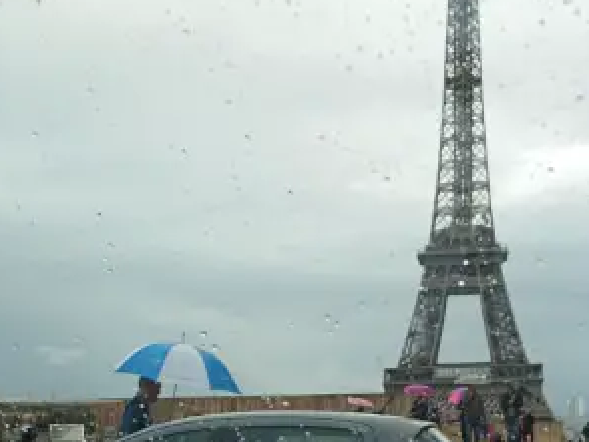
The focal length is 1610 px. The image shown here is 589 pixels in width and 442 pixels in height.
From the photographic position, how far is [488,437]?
43.9m

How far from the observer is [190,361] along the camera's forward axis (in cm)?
1687

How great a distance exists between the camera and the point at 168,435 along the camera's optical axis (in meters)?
8.76

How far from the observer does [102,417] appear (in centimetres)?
5621

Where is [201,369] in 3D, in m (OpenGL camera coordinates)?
(-0.97, -1.55, -16.86)

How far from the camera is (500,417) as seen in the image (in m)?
62.3

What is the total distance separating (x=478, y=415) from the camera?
35270 millimetres

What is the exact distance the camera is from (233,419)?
877cm

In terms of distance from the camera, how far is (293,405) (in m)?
49.3

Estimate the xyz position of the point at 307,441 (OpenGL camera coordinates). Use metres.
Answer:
(0.07, -1.17, -8.57)

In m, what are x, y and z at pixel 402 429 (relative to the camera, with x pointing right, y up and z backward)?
(0.58, -1.11, -8.61)

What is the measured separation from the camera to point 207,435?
28.5 ft
